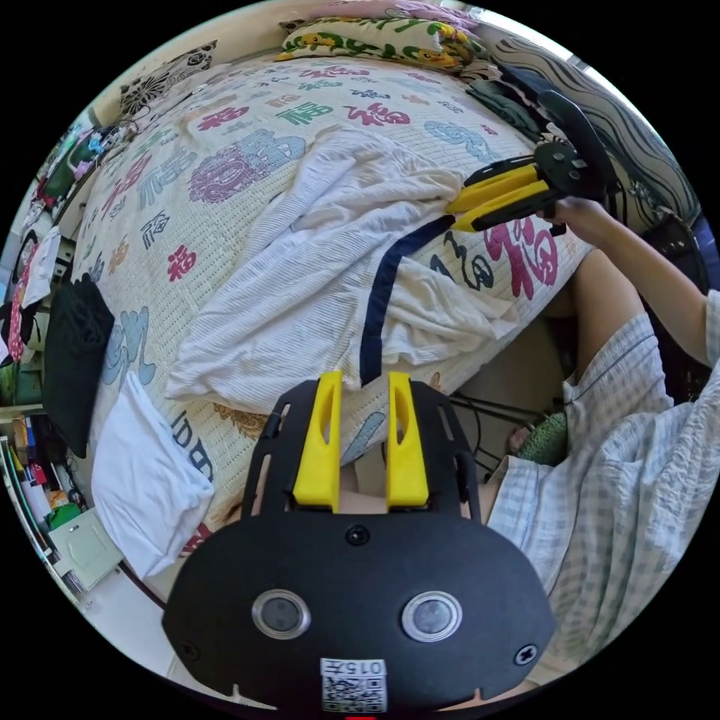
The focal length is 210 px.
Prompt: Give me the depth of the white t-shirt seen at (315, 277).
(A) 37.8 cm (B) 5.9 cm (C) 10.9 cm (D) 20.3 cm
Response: D

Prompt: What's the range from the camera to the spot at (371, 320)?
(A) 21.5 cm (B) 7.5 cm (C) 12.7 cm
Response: A

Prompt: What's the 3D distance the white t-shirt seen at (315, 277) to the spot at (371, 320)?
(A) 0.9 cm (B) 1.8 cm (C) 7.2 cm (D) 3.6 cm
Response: C

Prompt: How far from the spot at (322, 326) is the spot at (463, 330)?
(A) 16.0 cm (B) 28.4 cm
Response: A

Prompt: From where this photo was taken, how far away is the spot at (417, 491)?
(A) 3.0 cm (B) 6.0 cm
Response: B

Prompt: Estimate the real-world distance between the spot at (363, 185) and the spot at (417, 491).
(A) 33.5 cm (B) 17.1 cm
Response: A

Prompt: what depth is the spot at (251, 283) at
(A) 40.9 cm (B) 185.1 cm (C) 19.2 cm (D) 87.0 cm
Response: C

